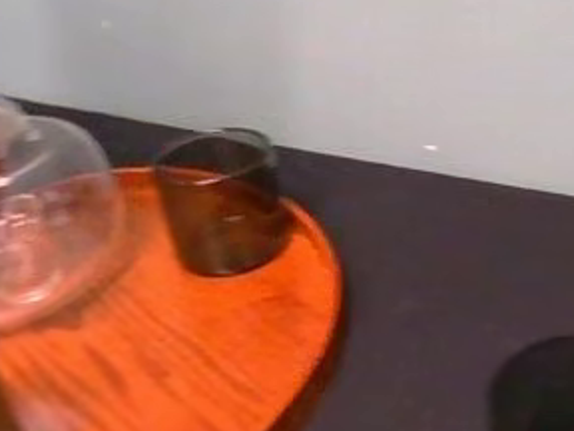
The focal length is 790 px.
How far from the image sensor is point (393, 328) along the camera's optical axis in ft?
1.226

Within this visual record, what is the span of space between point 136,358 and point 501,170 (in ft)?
0.824

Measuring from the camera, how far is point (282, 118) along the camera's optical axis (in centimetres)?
59.4

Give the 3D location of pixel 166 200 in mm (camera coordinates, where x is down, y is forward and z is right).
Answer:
(-8, 432, -62)

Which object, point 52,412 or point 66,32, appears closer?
point 52,412

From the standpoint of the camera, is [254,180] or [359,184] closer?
[254,180]

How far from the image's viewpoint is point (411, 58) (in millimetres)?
498

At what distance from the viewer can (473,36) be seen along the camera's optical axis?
0.462 m

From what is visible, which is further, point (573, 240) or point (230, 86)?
point (230, 86)

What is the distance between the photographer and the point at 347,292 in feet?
1.342

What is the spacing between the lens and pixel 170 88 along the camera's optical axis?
0.661m

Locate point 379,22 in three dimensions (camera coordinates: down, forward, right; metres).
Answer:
(-0.122, 0.500, 0.060)

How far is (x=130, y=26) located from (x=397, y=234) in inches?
12.58

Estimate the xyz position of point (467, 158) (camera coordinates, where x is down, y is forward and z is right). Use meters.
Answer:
(-0.037, 0.504, 0.118)

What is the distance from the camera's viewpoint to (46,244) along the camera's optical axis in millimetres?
408

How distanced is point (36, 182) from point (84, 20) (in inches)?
12.42

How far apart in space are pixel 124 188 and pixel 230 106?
121 millimetres

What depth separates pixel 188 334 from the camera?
1.311ft

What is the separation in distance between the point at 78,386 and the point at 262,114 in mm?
286

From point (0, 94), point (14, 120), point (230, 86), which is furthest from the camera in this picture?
point (0, 94)

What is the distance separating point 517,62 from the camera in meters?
0.451

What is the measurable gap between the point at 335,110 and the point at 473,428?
0.983 ft

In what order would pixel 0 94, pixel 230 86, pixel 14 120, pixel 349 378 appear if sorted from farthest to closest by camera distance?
pixel 0 94
pixel 230 86
pixel 14 120
pixel 349 378
